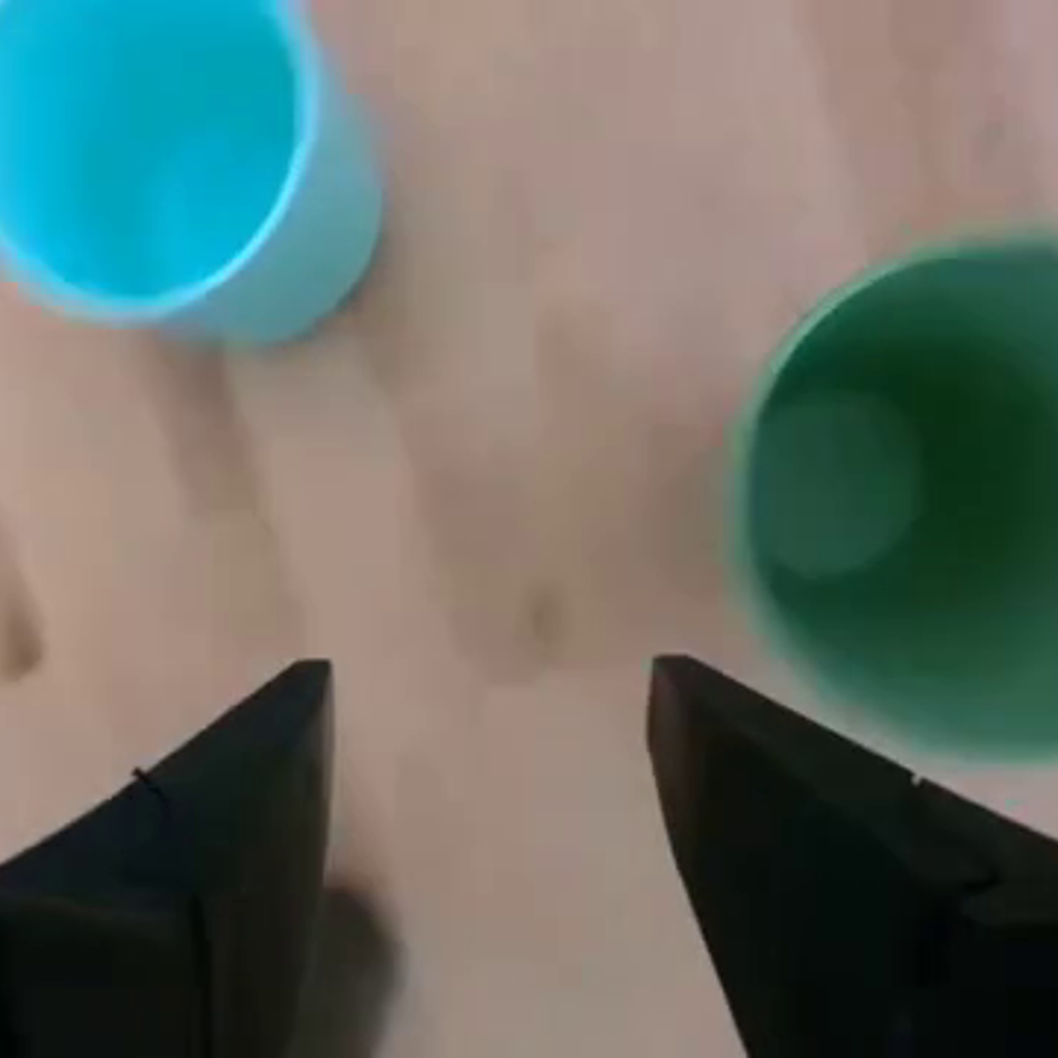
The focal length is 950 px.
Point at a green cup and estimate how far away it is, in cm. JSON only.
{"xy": [1024, 483], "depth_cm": 20.4}
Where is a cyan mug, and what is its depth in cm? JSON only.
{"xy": [160, 148], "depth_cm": 26.8}
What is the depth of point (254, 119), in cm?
27.0
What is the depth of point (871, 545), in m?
0.26
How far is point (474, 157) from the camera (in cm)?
27.9
